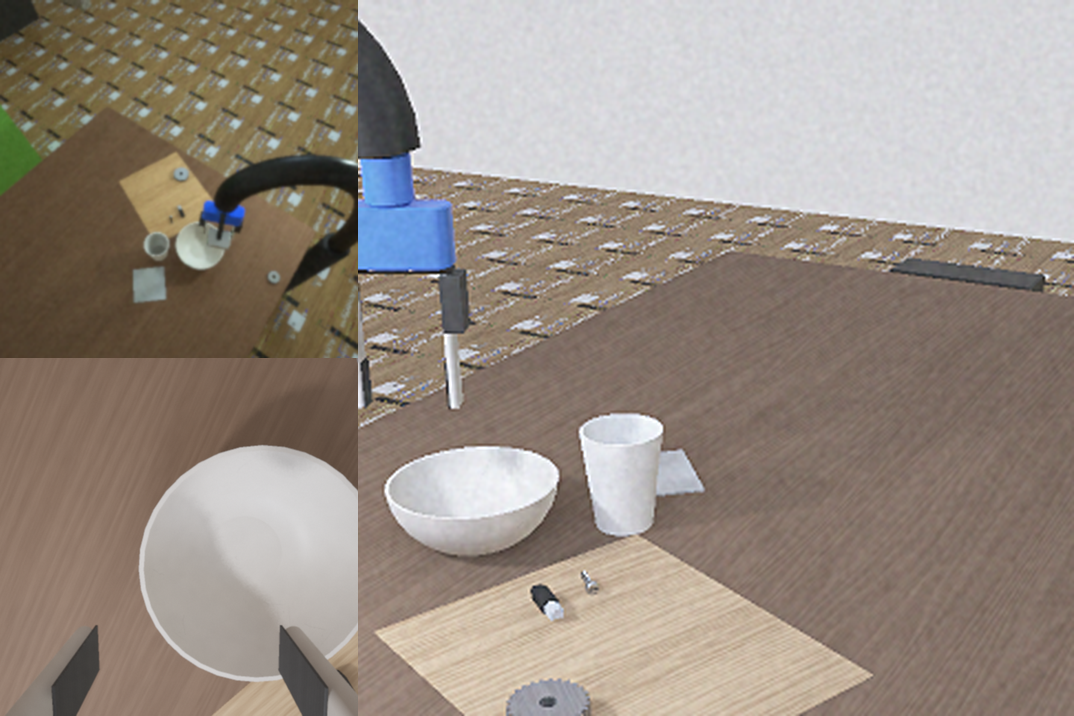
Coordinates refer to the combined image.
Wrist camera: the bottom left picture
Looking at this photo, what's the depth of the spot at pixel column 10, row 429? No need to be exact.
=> 255 millimetres
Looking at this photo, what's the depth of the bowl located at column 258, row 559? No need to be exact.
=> 260 millimetres
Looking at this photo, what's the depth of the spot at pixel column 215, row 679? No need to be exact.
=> 279 millimetres
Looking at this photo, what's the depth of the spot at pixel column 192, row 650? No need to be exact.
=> 221 millimetres
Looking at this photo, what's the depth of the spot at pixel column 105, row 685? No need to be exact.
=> 282 millimetres
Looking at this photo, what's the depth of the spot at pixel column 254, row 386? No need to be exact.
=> 247 millimetres
